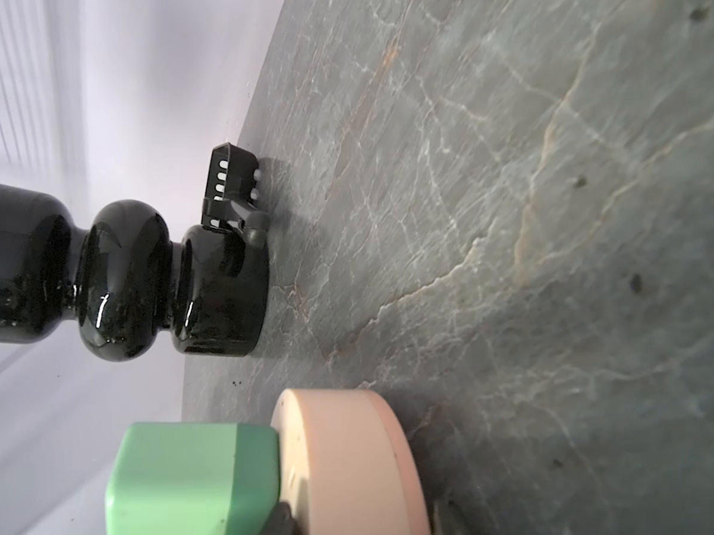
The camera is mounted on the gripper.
> To slide the mint-green charger at pixel (188, 497) until it touches the disc at pixel (361, 510), which way, right or left, must the mint-green charger at pixel (188, 497) be pushed as seen in the image?
right
> Would pulling the mint-green charger at pixel (188, 497) toward the disc at pixel (361, 510) mean dragging it to the right in the image?
yes
